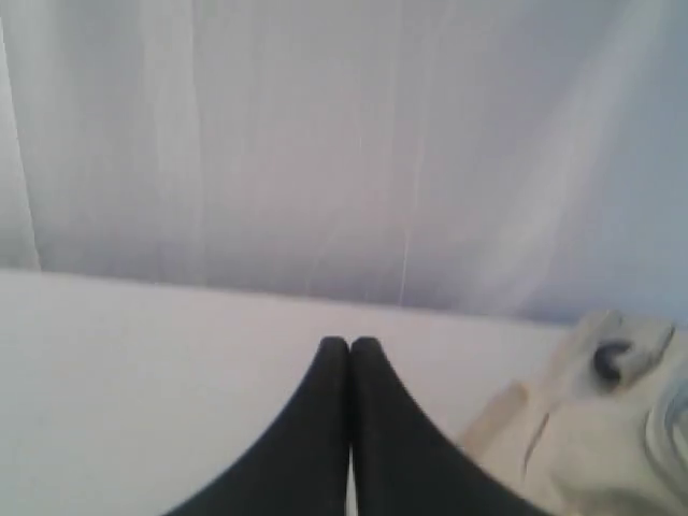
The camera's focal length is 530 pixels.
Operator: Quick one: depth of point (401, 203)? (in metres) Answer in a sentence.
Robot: The range from the camera to point (401, 203) is 0.712 metres.
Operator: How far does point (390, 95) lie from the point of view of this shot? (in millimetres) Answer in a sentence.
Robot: Along the camera's viewing axis, point (390, 95) is 643 millimetres out.
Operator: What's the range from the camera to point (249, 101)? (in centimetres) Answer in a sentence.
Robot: Point (249, 101) has a depth from the camera of 65.6 centimetres.
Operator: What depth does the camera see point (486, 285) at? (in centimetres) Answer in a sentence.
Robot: From the viewpoint of this photo, point (486, 285) is 77.0 centimetres away.
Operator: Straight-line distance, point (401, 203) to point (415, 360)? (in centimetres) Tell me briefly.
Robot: Straight-line distance, point (401, 203) to point (415, 360): 20.7 centimetres.
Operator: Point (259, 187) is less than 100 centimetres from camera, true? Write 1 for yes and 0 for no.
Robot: 1
